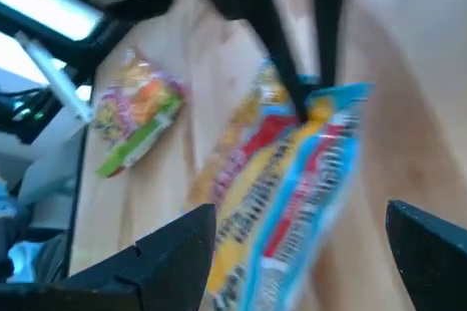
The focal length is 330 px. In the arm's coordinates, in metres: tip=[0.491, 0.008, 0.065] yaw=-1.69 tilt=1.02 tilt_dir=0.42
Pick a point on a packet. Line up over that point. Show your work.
Packet: at (279, 209)
Going straight down, the gripper lands at: (382, 246)
Offset right in the picture ≈ -0.024 m
Offset up in the picture ≈ 0.011 m
Picture right, in the arm's axes = (cos(yaw), sin(yaw)) = (cos(-1.69), sin(-1.69)) = (-0.119, -0.993)
Picture up, in the arm's axes = (-sin(yaw), cos(yaw)) = (0.993, -0.119)
Move = offset right × picture right + offset up × picture up = -0.024 × (-0.119, -0.993) + 0.011 × (0.993, -0.119) = (0.014, 0.023) m
Target = tip + move = (0.491, 0.008) + (0.014, 0.023) = (0.505, 0.031) m
Distance to move = √(0.014² + 0.023²) = 0.027 m
Lined up before the move (within 0.02 m)? 0.027 ≥ 0.02, so no
